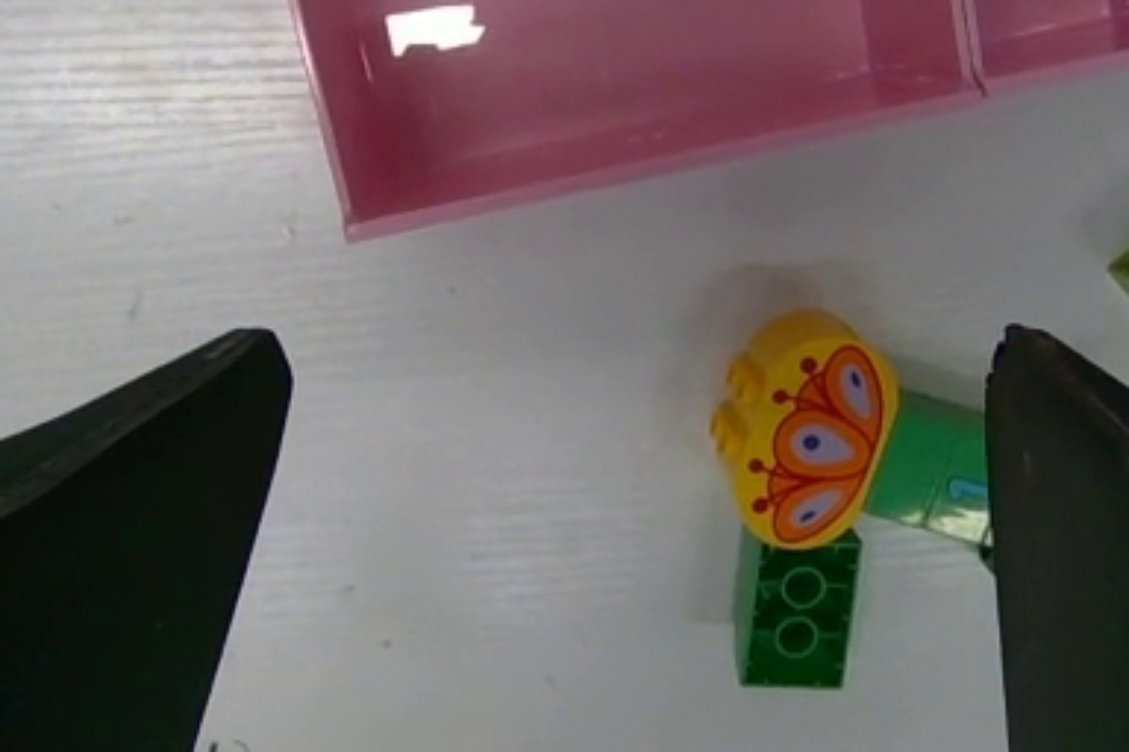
[INFO] the dark green lego @ (795, 603) width, estimated: 35 mm
[INFO] the dark green lego @ (795, 603) camera distance: 340 mm
